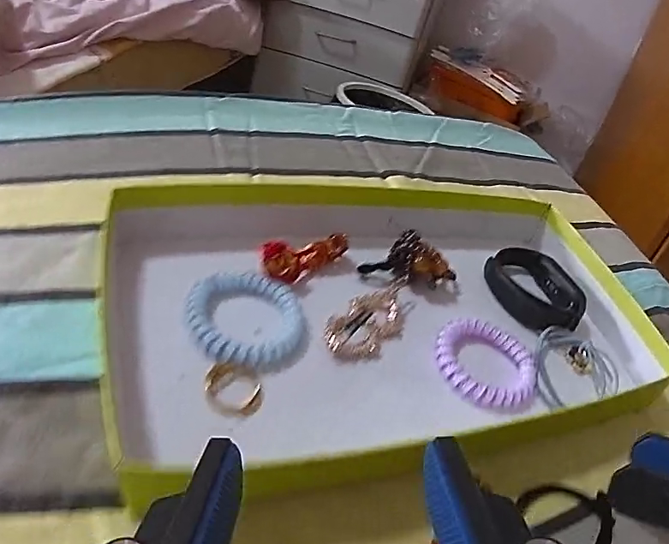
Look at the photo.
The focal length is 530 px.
<question>Depth estimate for the point at <484, 139>, please.</question>
<answer>Around 0.481 m</answer>
<question>how much deeper in the frame is the point at <518, 324> than the point at <256, 341></question>
<answer>Around 0.055 m</answer>
<question>What's the camera depth reading for the point at <548, 389>?</question>
<answer>Around 0.249 m</answer>
<question>From this vantage point, how far off is the point at <276, 7>?</question>
<answer>Around 1.186 m</answer>
<question>the camera and the point at <272, 44> more than 2 m apart? Yes or no?</question>
<answer>No</answer>
<question>So how far away from us is the point at <309, 8> in this picture?</question>
<answer>Around 1.172 m</answer>
